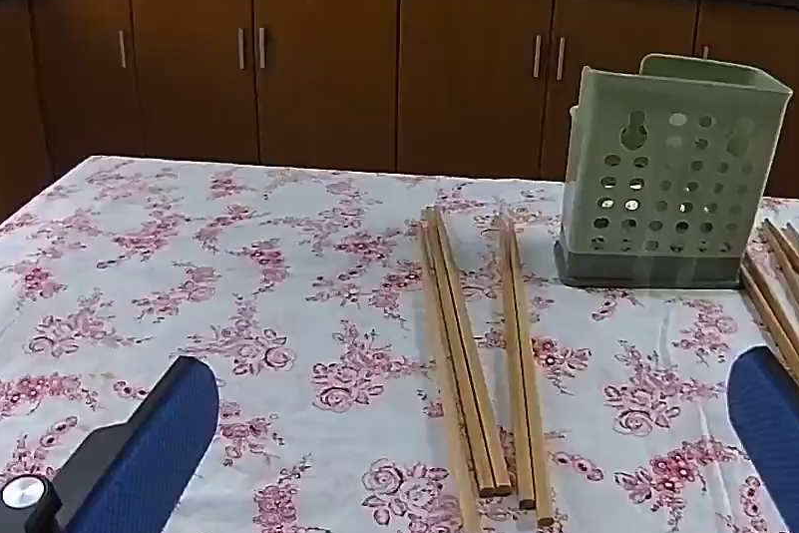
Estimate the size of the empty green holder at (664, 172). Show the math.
Actual size ≈ 15.2 cm
Edges: (658, 287), (687, 57)
Apparent size = √((687 − 658)² + (287 − 57)²) = 232 px
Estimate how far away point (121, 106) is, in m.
1.523
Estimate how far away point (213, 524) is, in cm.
20.0
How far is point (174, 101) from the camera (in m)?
1.520
